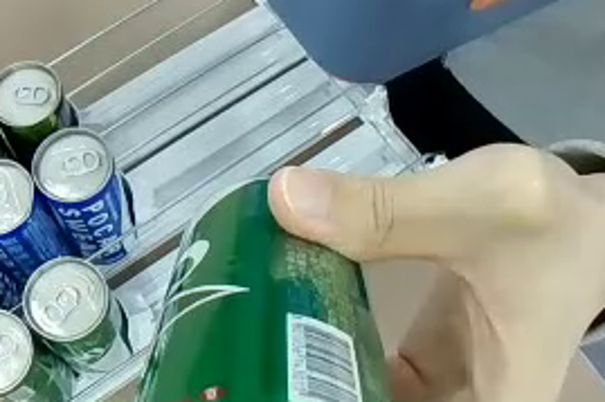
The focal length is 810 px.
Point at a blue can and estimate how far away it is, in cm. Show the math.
Pixel: (77, 176)
Edges: (54, 213), (122, 178)
Span in the image = √((122 - 54)² + (213 - 178)²) = 76 px
Actual span ≈ 4.9 cm
Depth = focal length × actual span / span in the image = 810 × 4.9 / 76 = 52.2 cm
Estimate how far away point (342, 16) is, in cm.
35.2
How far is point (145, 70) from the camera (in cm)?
68.3
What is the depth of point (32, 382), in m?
0.476
